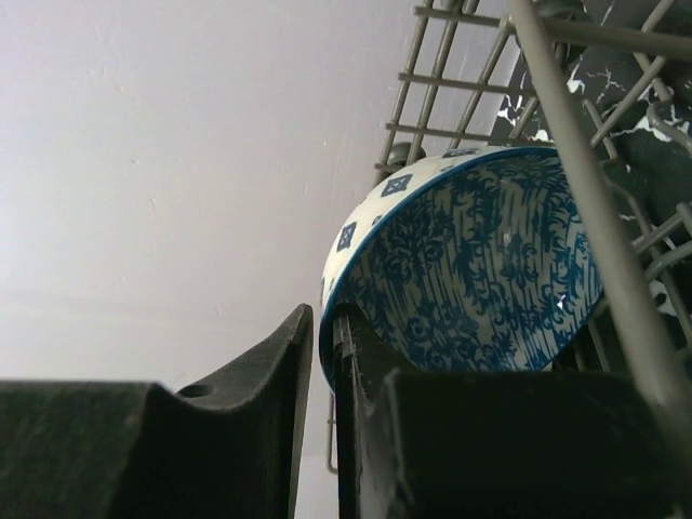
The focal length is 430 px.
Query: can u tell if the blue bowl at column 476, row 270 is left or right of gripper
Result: Right.
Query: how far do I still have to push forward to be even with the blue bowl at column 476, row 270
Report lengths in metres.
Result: 0.030 m.
